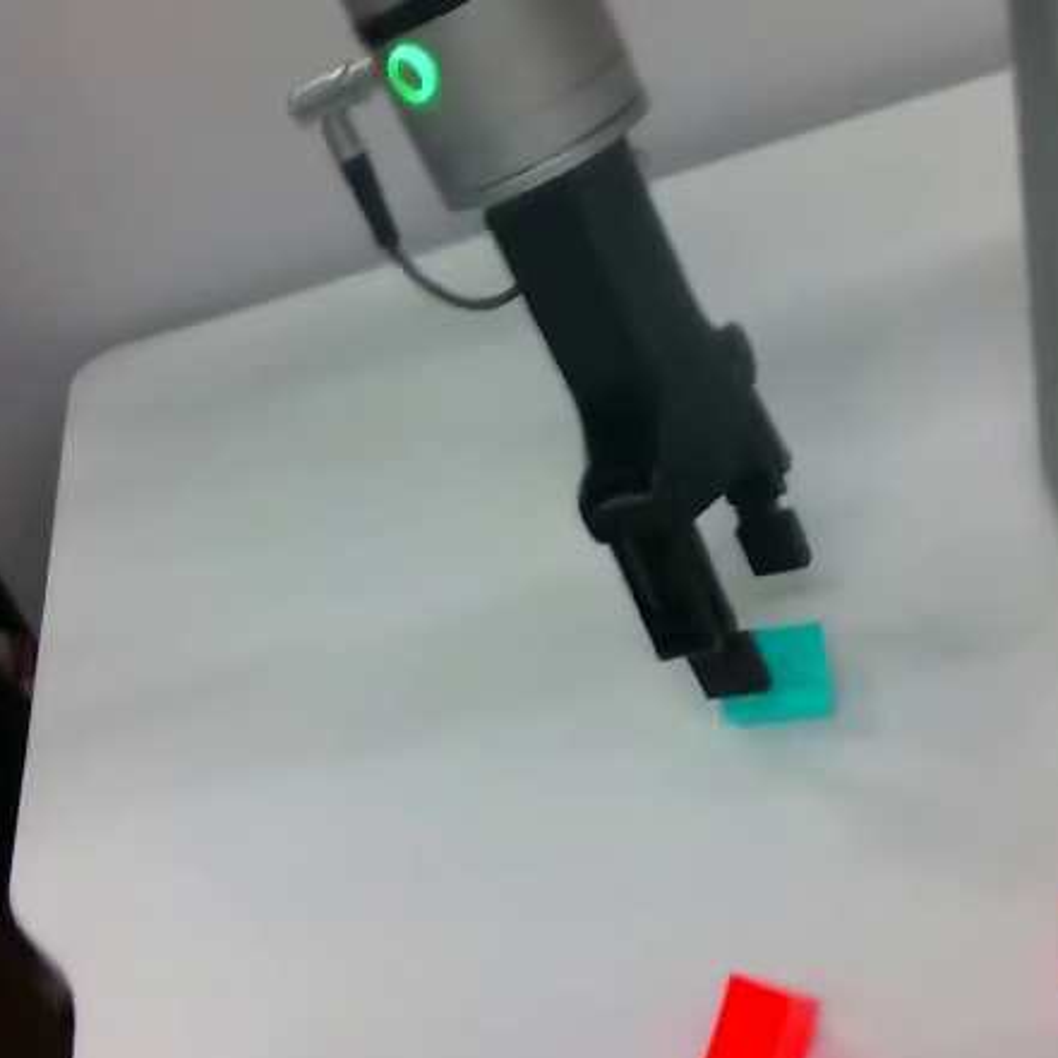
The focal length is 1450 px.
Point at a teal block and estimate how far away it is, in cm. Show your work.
Position in the image: (785, 675)
Edge pixels: (767, 626), (776, 724)
Size in the image = √((776 - 767)² + (724 - 626)²) = 98 px
Actual size ≈ 3.1 cm
Distance from the camera = focal length × actual size / size in the image = 1450 × 3.1 / 98 = 45.9 cm
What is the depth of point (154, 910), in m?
0.431
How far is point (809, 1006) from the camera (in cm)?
33.9
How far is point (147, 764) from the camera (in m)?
0.485
